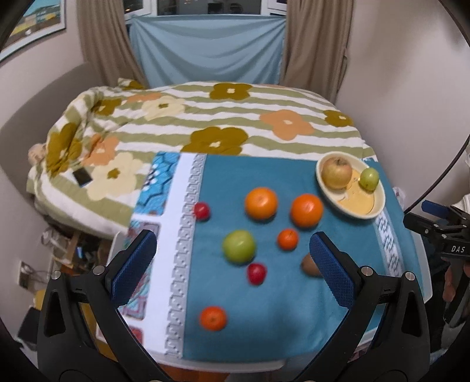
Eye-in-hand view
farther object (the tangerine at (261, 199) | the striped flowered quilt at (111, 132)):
the striped flowered quilt
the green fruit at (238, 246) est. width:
0.049 m
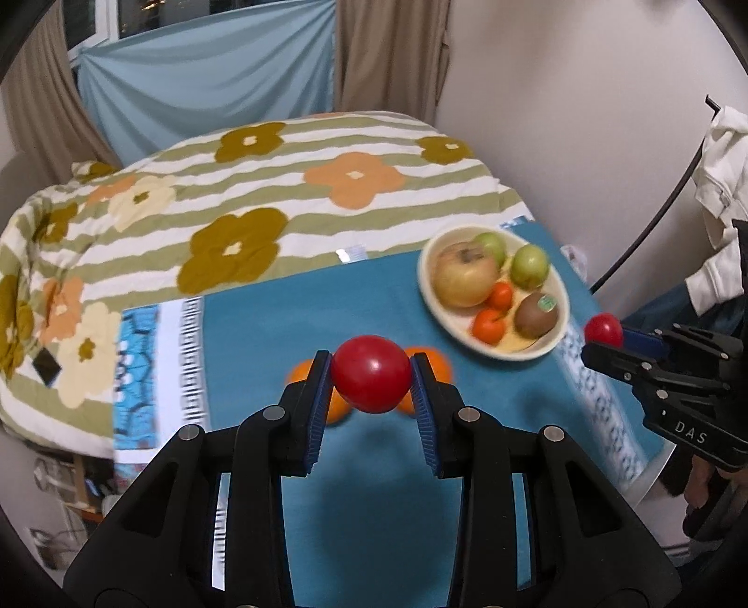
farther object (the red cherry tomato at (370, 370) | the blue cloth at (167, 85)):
the blue cloth
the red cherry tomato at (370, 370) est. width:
0.032 m
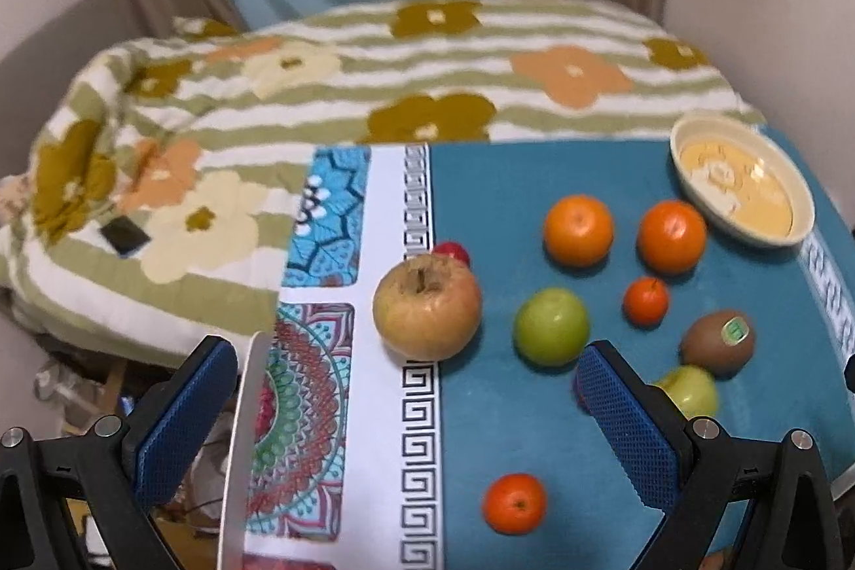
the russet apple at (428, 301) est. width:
0.070 m
